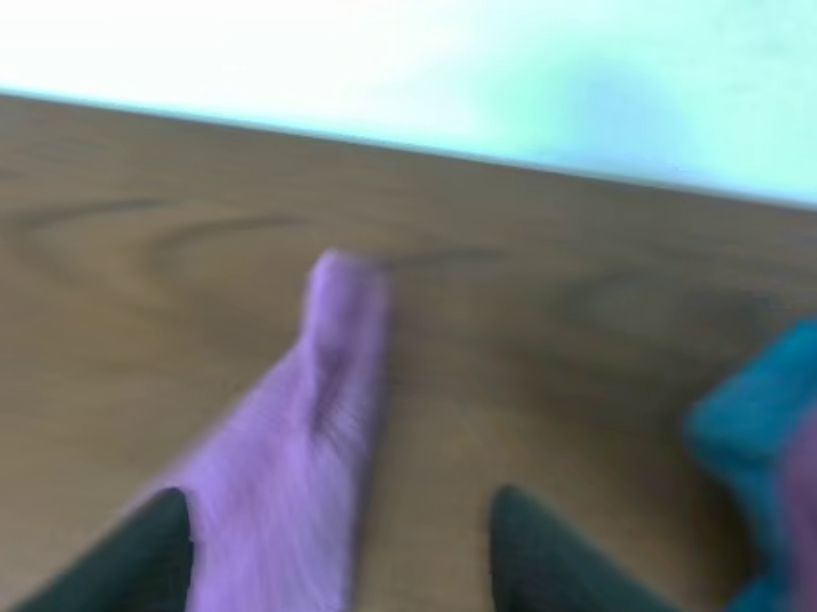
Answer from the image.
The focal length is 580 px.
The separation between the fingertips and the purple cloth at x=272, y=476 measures 19.0 centimeters.
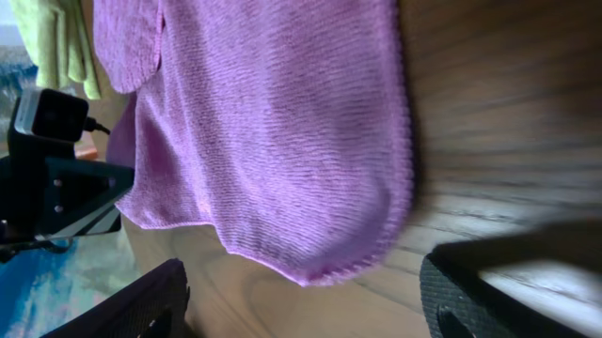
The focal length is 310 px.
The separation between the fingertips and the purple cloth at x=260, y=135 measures 6.8 centimeters.
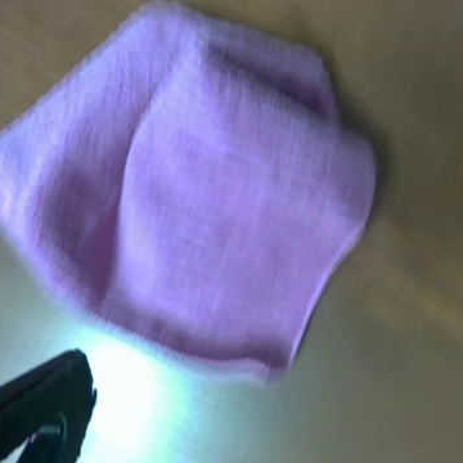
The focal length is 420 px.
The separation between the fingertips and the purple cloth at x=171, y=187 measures 16.4 centimeters.
